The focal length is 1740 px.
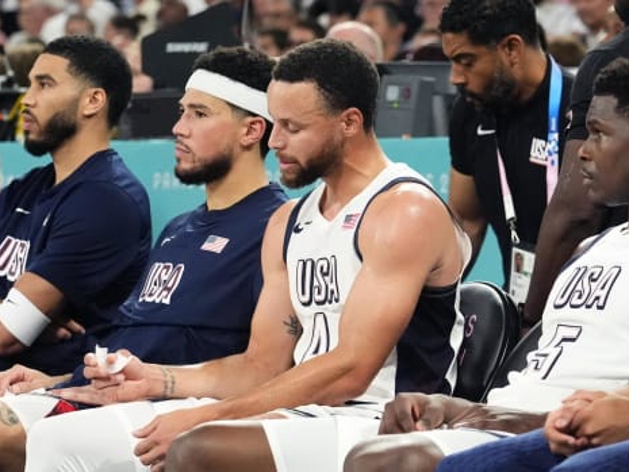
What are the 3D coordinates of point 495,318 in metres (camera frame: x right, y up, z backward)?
(0.54, -0.25, -5.24)

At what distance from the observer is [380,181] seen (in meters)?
5.13

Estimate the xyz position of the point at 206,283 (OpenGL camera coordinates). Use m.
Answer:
(-0.35, -0.15, -5.65)

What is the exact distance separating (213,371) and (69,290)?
2.96 feet

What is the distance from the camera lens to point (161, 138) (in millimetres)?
8954

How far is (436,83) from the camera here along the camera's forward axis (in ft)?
27.1

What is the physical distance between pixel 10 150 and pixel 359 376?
494 cm

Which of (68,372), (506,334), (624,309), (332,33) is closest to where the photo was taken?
(624,309)

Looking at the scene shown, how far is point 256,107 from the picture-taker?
591cm

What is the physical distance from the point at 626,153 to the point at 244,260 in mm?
1502

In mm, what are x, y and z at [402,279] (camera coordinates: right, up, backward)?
(243, -120, -4815)

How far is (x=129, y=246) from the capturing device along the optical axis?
6186 mm

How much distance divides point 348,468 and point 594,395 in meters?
0.63

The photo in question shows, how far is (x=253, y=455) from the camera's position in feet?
14.8

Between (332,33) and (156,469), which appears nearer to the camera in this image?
(156,469)

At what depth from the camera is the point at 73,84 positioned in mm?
6492

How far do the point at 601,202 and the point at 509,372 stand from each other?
0.58m

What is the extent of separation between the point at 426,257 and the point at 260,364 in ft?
2.47

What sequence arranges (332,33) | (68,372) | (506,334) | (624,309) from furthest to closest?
(332,33), (68,372), (506,334), (624,309)

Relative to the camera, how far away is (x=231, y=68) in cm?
594

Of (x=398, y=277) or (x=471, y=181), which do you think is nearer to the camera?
(x=398, y=277)

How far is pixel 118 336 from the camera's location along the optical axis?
19.3ft
